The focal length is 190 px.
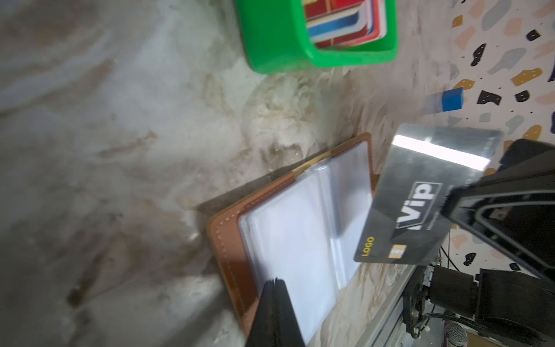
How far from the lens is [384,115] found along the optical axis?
0.705ft

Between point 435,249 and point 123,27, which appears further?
point 435,249

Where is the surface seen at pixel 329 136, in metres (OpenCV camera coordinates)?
(0.042, -0.032, 0.148)

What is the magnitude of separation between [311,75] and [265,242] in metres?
0.105

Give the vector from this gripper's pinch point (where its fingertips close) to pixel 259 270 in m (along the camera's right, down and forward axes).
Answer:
(-0.007, -0.009, 0.005)

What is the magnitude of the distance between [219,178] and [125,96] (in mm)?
44

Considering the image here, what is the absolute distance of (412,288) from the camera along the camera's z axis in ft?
0.978

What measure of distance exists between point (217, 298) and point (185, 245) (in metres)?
0.031

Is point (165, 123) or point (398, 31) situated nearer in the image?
point (165, 123)

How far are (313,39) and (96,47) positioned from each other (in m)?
0.087

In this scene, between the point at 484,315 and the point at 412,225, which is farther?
the point at 484,315

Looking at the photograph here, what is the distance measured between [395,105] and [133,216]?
0.275 meters

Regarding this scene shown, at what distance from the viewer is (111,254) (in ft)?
0.218

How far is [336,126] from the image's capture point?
6.01 inches

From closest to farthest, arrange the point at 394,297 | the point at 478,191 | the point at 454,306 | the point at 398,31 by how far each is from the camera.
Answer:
the point at 478,191
the point at 398,31
the point at 394,297
the point at 454,306

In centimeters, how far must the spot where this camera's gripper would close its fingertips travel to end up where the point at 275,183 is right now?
5.2

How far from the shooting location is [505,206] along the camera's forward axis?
0.337ft

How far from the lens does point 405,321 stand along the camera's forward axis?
0.297 m

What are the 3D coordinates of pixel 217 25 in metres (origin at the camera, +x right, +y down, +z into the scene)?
(-0.025, -0.065, 0.086)

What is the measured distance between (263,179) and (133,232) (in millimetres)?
61

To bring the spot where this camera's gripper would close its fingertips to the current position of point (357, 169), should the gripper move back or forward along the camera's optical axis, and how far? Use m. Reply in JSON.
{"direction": "forward", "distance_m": 0.068}

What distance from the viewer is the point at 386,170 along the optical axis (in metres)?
0.104

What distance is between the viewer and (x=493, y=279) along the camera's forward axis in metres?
0.287

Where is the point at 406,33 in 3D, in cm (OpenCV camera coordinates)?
(16.8, -17.7, 24.7)

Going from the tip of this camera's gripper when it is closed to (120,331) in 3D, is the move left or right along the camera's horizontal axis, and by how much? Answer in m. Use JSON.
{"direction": "left", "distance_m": 0.054}

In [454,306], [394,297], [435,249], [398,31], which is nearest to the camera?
[435,249]

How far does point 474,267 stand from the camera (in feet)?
1.824
